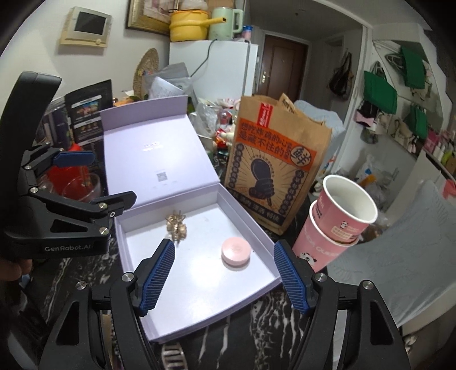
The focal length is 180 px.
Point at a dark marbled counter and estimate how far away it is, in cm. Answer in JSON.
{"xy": [256, 319], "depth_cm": 21.6}
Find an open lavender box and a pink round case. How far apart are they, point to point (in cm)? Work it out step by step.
Open lavender box: pixel (199, 322), depth ≈ 16.4 cm
Pink round case: pixel (235, 252), depth ≈ 28.1 cm
Difference across the image ≈ 7.1 cm
Depth difference = 28.1 - 16.4 = 11.7 cm
Straight-line distance = √(difference across the image² + depth difference²) = √(7.1² + 11.7²) = 13.7 cm
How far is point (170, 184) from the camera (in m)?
0.33
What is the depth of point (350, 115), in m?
1.33
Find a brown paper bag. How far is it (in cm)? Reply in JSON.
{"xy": [273, 168], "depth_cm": 28.7}
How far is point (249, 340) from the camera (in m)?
0.19
